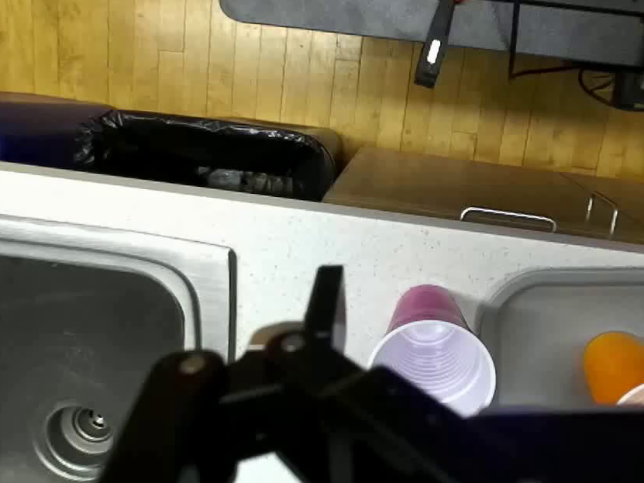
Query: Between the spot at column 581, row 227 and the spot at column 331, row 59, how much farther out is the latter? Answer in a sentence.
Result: I'd say 61.7 centimeters.
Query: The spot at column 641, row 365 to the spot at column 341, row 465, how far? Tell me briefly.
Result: Close to 41.3 centimeters.
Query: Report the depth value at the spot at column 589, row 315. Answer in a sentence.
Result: The spot at column 589, row 315 sits about 49.7 centimeters away.
